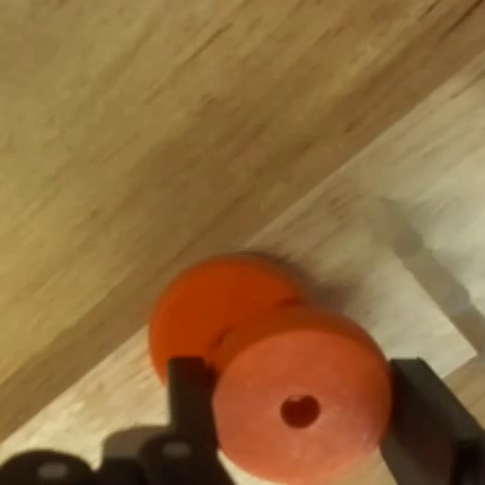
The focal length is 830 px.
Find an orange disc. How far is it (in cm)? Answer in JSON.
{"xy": [301, 394], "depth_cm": 15.7}
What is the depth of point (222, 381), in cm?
15.6
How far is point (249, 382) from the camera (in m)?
0.156
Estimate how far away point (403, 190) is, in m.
0.172
